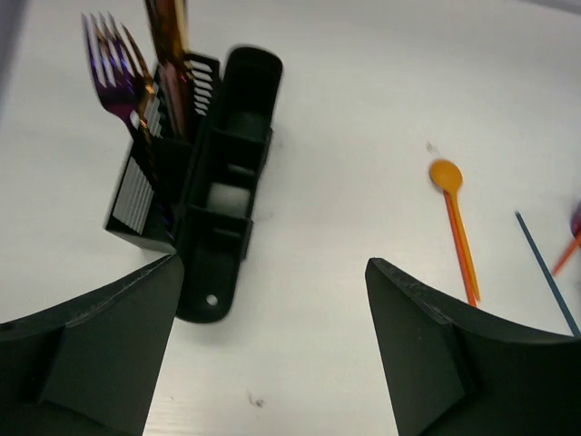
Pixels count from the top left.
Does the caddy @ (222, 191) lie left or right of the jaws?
left
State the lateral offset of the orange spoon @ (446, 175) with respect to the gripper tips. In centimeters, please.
right: 19.9 cm
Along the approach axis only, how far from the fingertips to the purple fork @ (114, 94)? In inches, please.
approximately 4.9 in
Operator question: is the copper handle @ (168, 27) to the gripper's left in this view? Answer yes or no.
yes
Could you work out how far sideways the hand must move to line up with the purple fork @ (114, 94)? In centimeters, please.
left: 10.6 cm
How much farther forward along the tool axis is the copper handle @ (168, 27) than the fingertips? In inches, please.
approximately 6.9 in
